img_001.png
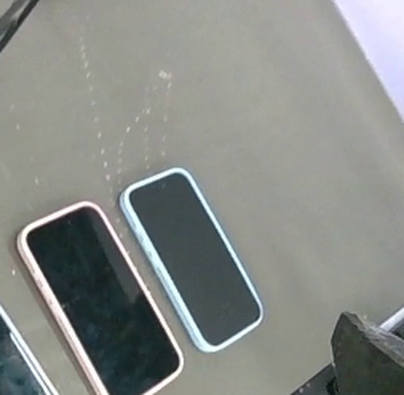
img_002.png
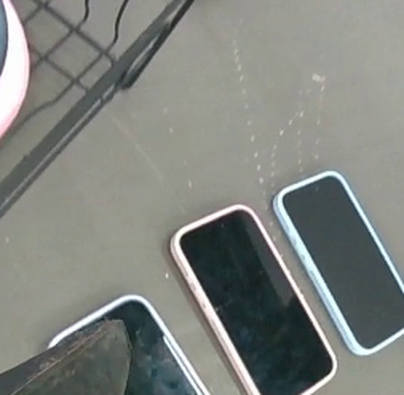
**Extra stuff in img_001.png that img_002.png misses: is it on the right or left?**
right

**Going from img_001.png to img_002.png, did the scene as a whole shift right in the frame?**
yes

